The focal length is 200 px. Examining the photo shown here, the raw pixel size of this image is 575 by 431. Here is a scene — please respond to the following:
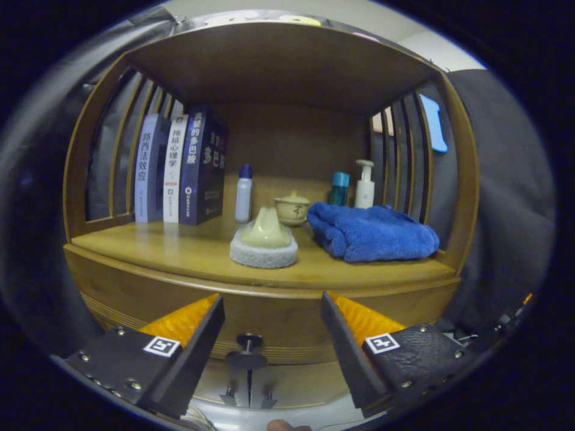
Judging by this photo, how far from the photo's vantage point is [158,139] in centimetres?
29.9

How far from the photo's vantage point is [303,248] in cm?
26.4

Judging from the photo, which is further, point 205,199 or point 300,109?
point 300,109

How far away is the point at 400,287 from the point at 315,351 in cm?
12.0

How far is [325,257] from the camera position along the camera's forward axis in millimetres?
233

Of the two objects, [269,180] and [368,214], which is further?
[269,180]

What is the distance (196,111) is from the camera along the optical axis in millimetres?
305

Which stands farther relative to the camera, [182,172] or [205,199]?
[205,199]

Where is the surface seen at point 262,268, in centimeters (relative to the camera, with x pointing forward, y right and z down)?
(18.5, -2.5, 6.0)

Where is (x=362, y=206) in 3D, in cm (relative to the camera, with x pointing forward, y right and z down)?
(43.3, 17.3, -2.6)

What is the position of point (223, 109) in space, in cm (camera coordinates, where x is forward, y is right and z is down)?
(45.7, -17.5, -34.7)

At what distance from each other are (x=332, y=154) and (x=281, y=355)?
51.2 cm

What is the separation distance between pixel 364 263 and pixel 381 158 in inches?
14.76

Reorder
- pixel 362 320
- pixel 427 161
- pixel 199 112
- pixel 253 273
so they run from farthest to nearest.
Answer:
pixel 199 112
pixel 427 161
pixel 253 273
pixel 362 320

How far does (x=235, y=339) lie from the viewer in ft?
0.485

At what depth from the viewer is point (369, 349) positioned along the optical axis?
0.061m

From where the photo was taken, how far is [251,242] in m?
0.190

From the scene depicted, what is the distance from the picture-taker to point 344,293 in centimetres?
16.1

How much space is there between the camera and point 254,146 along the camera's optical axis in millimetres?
482

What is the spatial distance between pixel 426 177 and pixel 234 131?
0.468 m

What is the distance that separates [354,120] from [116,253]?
2.066 ft

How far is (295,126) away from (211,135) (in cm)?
23.6

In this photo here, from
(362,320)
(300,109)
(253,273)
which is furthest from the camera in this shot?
(300,109)
